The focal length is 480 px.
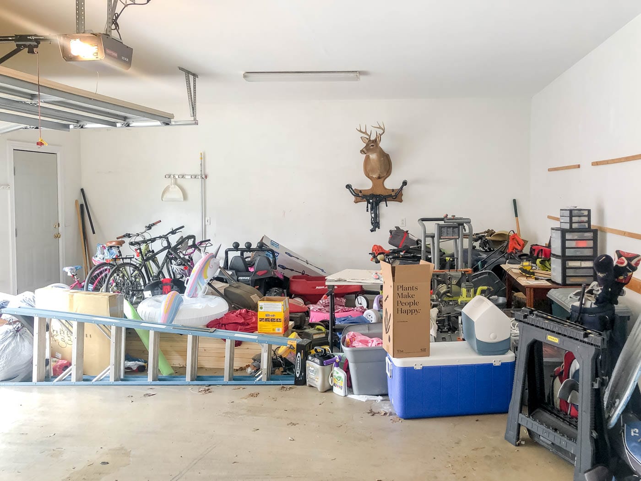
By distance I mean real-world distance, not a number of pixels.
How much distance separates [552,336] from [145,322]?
2.87 metres

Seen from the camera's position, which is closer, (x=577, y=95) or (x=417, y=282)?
(x=417, y=282)

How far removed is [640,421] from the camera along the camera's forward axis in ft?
7.76

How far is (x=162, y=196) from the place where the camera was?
7.04 metres

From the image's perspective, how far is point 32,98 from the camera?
3.23m

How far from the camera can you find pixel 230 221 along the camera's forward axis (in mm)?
7020

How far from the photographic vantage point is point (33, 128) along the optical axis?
164 inches

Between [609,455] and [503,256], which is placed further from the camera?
[503,256]

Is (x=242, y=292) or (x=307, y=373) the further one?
(x=242, y=292)

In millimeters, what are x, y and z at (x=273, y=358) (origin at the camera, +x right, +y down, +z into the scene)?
(-406, 1019, 4129)

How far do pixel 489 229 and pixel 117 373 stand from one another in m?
4.85

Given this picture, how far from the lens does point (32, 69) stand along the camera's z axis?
16.0 ft

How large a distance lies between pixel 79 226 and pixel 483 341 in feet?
20.4

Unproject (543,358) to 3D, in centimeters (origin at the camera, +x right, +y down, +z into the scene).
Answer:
(149, 79, 319)

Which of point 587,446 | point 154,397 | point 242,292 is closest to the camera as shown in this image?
point 587,446

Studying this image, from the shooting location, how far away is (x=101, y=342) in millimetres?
3938

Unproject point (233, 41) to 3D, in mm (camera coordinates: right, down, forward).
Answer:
(-748, -1715, 4117)

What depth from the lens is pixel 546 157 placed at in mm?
5832

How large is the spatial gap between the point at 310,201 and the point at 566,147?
332 centimetres

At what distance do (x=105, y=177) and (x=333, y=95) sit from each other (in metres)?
3.61

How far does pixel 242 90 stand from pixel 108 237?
3.16 meters

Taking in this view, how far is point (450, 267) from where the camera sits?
5156mm

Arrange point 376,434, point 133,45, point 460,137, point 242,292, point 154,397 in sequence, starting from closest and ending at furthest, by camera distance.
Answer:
point 376,434 → point 154,397 → point 133,45 → point 242,292 → point 460,137
